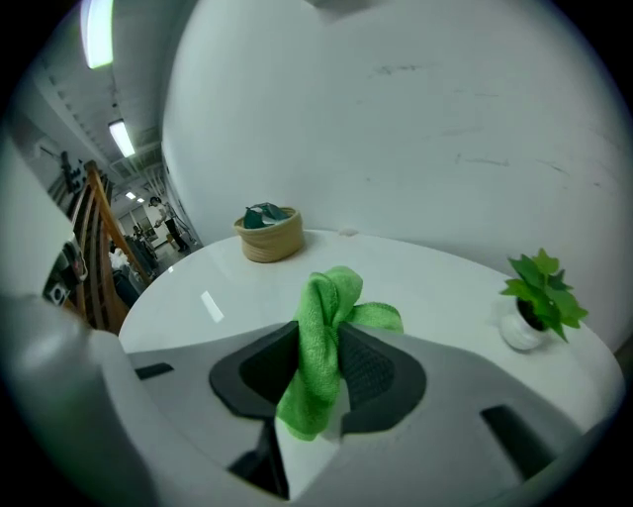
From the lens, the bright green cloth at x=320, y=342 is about 4 inches away.
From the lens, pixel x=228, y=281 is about 12 inches away.
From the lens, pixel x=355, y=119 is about 8 inches away.
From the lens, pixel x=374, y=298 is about 8 inches away.
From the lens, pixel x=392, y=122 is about 7 inches away.
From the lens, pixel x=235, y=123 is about 15 inches away.
